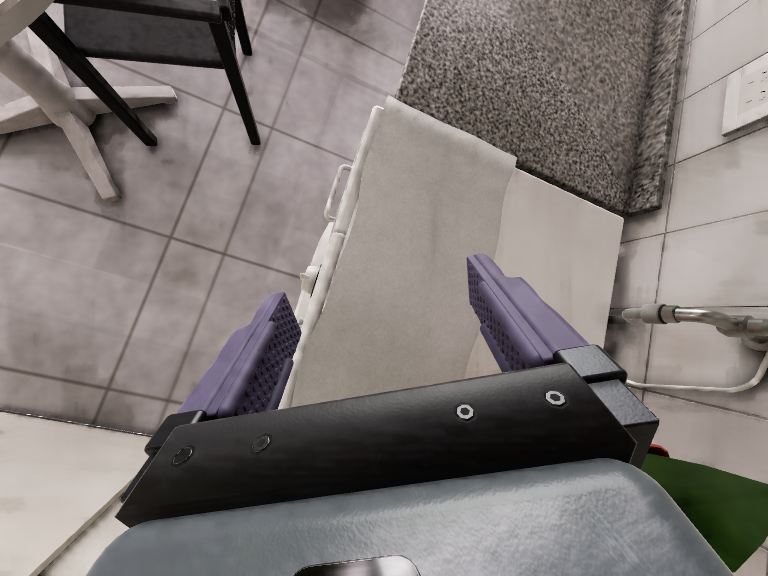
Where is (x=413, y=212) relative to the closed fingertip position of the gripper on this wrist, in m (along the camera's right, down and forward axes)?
(0.050, -0.126, 0.306)

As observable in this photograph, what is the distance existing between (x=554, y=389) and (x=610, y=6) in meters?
1.009

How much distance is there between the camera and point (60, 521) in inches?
25.17

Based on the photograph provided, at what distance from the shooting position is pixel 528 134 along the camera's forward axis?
1.843ft

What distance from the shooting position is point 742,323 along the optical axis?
14.37 inches

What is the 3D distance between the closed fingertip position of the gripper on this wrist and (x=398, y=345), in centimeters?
29.5

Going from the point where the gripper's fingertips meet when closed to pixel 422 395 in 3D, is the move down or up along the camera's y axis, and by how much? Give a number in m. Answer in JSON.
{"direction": "down", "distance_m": 0.019}

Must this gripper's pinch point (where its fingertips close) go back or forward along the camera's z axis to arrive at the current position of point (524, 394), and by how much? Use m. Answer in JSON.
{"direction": "back", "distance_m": 0.095}

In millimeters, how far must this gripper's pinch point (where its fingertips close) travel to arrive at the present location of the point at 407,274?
298

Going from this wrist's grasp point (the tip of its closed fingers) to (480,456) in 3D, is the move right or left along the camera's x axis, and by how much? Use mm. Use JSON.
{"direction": "right", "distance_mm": 19}

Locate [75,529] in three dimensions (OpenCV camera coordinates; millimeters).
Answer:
(-682, 534, 631)

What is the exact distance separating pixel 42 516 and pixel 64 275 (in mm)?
794

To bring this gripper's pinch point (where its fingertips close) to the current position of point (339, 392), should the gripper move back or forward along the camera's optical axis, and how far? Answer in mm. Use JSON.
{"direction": "forward", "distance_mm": 255}

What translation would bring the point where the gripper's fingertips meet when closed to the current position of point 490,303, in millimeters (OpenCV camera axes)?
(43, 1, -46)

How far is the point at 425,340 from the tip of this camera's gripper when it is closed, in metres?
0.311

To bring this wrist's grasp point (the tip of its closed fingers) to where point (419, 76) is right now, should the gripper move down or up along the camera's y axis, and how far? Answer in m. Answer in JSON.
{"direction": "up", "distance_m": 0.384}

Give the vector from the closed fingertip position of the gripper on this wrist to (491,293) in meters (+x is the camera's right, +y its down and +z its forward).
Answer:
(0.044, -0.003, -0.043)

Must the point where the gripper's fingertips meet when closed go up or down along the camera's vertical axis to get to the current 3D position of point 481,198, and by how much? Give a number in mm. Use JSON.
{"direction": "up", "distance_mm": 159}

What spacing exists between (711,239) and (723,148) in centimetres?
17.2

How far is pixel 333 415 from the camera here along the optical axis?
6.3 centimetres
